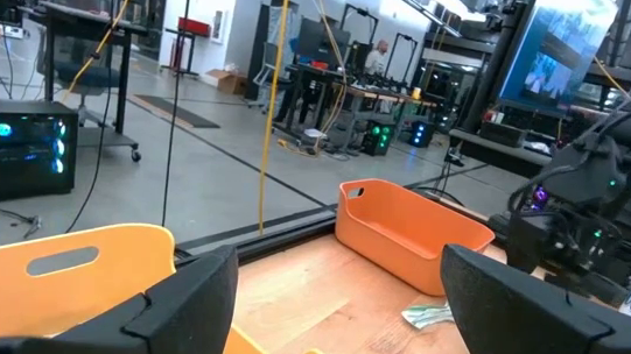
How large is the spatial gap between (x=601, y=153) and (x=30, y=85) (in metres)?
3.550

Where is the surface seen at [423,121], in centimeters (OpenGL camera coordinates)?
(119.9, 61.2, -425.9)

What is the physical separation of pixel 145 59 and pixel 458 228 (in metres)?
5.287

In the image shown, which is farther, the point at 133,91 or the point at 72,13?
the point at 133,91

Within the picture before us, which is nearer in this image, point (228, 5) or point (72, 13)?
point (72, 13)

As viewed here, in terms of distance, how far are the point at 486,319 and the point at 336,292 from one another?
1.133ft

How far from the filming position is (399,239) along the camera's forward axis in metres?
0.603

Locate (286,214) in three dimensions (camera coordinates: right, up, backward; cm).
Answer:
(-18.0, -23.2, -229.7)

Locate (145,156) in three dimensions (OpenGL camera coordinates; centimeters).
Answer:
(-117.2, 14.0, -255.6)

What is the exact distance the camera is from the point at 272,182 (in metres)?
2.755

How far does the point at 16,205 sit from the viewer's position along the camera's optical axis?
1622 mm

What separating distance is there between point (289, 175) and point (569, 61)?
208.6 centimetres

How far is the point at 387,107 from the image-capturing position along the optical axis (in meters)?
4.209

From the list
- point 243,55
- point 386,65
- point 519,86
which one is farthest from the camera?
point 243,55

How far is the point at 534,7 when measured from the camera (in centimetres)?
87.3

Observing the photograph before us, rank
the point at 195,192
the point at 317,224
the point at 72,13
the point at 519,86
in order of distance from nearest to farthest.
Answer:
the point at 317,224 → the point at 519,86 → the point at 72,13 → the point at 195,192

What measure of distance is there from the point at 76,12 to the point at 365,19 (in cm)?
311.8

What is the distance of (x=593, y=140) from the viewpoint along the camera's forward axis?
0.396 meters

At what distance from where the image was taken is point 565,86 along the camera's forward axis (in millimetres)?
1173

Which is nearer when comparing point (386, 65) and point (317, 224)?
point (317, 224)

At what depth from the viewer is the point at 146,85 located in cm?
425.5

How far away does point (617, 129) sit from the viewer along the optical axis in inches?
16.68

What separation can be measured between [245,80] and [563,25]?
4.372 m
